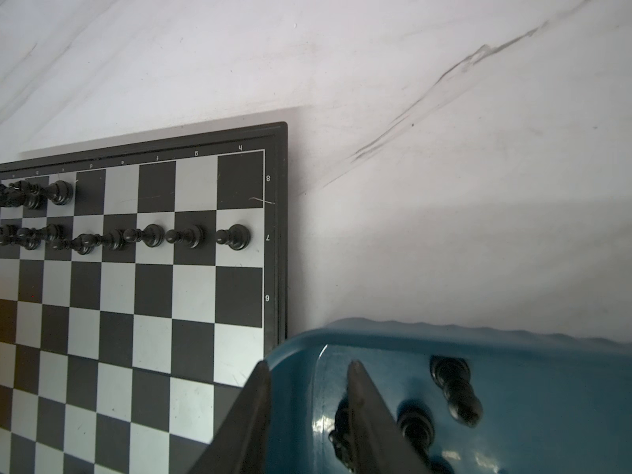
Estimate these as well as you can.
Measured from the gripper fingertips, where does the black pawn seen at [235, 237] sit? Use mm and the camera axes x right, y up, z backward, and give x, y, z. (-42, 43, -69)
